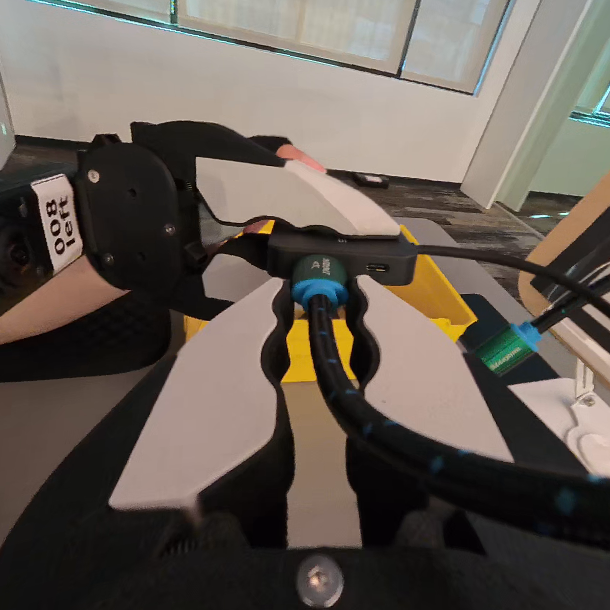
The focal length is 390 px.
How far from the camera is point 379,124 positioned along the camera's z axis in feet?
9.80

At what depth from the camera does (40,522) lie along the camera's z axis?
6.3 cm

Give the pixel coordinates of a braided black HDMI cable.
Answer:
(364,410)

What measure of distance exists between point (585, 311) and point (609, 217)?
0.10 metres

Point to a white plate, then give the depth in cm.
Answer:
(594, 436), 42.7 cm

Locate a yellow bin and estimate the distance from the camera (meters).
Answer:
[431,293], 0.483 meters

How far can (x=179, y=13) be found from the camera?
2.33 meters

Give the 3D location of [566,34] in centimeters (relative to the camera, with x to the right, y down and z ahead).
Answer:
(178.6, -183.2, 257.9)

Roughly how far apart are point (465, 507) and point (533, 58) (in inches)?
146.49

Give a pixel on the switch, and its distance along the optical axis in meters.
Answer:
(400, 261), 0.154 meters

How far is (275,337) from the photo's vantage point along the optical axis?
0.10 metres

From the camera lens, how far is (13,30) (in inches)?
84.58

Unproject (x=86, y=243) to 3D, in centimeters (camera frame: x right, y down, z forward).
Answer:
(-10.8, -3.1, 20.4)

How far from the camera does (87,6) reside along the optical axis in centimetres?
220.9

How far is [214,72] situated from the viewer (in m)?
2.50

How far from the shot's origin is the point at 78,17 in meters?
2.18

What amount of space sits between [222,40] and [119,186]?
8.993ft

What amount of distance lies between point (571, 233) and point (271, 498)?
43.3 centimetres

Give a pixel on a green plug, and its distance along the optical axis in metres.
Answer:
[318,267], 0.146 metres

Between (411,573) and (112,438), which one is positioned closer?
(411,573)
